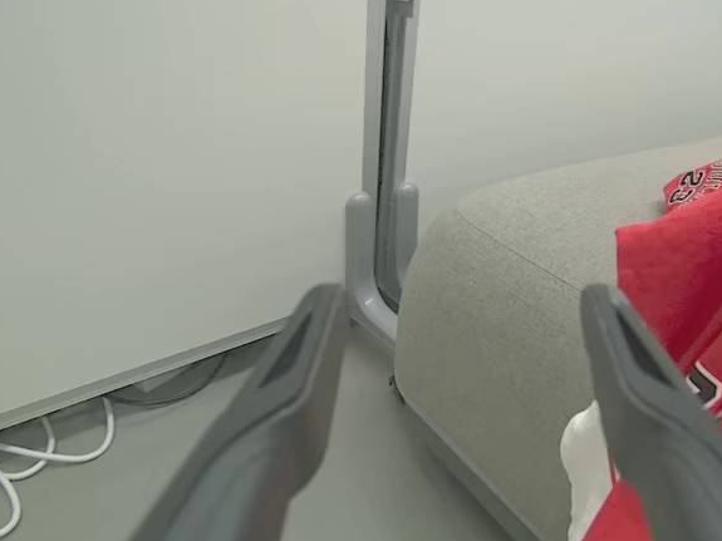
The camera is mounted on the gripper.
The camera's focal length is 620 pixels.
Operator: Compute the depth of pixel 263,261 in camera coordinates. Roughly is fine.
Robot: 0.82 m
Operator: Which of the two, pixel 354,457 or pixel 549,106, is further from the camera?
Robot: Pixel 549,106
Operator: Pick the farther one: pixel 550,267 or pixel 386,492.
Robot: Pixel 386,492
Operator: How far away from the viewer does pixel 107,32 sit? Roughly is fine.
Robot: 0.61 m
Operator: Judge whether pixel 642,421 lies more than 0.03 m away from the camera. True or false?
Robot: True
